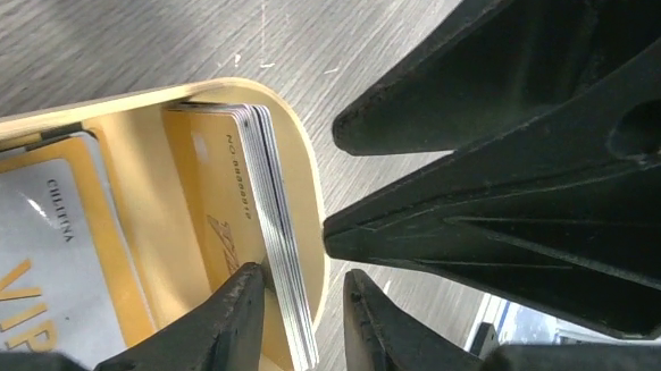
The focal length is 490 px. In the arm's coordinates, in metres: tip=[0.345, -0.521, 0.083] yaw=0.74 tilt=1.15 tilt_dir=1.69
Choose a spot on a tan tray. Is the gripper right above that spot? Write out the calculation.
Tan tray: pixel (157, 244)
Spot straight below the gripper: (204, 259)
Error right in the picture ≈ -0.015 m
Error up in the picture ≈ 0.007 m
Picture right, in the arm's axes = (cos(yaw), sin(yaw)) = (cos(0.74), sin(0.74)) = (0.738, 0.674)
Picture up, in the arm's axes = (-sin(yaw), cos(yaw)) = (-0.674, 0.738)
Move = error right · picture right + error up · picture up = -0.015 · (0.738, 0.674) + 0.007 · (-0.674, 0.738) = (-0.016, -0.005) m
Target = tip + move = (0.345, -0.521) + (-0.016, -0.005) = (0.329, -0.526) m
Distance to move = √((-0.016)² + (-0.005)²) = 0.017 m
Lined up (within 0.02 m)? 0.017 < 0.02, so yes
